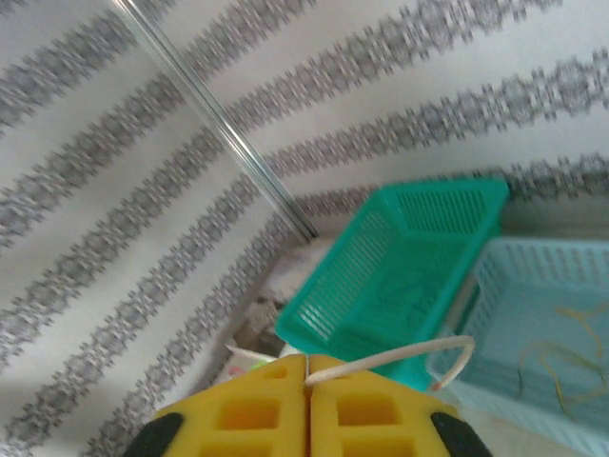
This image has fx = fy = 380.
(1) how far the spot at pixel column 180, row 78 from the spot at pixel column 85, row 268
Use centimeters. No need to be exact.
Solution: 43 centimeters.
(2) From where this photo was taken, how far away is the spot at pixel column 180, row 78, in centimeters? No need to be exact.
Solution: 78 centimeters.
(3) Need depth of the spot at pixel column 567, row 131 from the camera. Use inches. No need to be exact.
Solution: 19 inches.
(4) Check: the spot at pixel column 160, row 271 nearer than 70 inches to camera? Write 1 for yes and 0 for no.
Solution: 1
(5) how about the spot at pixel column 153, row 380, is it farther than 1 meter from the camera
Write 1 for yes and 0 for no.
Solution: 0
